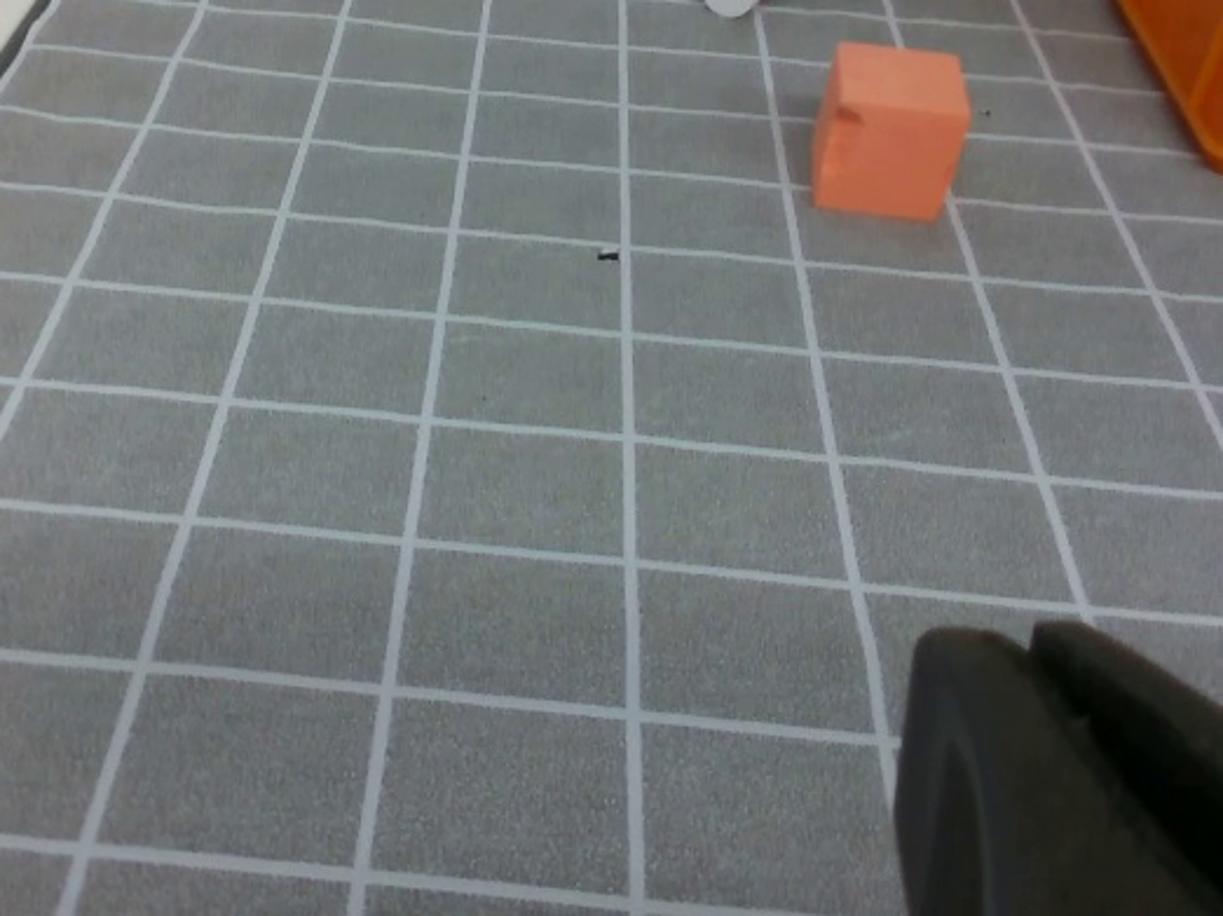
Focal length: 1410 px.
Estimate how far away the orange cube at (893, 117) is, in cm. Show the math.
True size ~ 4.9 cm
Opposite edges: (882, 213), (902, 50)
Apparent size = sqrt((902 - 882)**2 + (213 - 50)**2) = 164 px
Distance from the camera = focal length * true size / apparent size = 1410 * 4.9 / 164 = 42.1 cm
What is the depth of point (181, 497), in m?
0.331
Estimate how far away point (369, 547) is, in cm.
32.2
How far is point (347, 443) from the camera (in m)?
0.347
